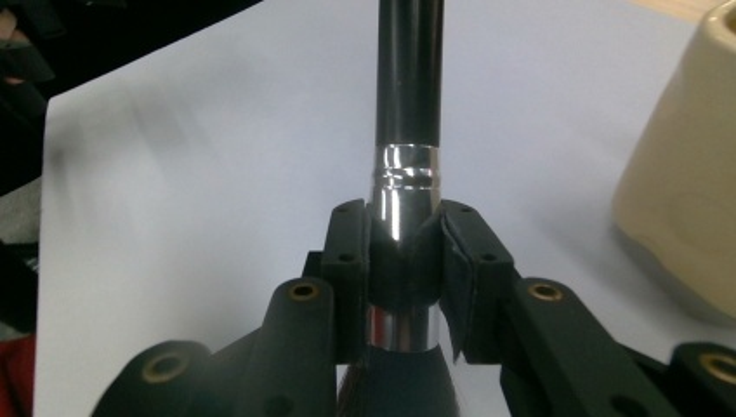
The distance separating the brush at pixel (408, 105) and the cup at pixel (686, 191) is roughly 13.3 cm.
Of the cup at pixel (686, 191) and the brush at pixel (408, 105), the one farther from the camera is the cup.
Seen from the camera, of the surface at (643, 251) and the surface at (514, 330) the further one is the surface at (643, 251).
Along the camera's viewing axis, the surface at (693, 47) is 12.2 cm out.
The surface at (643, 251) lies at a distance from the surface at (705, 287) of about 3.3 cm.
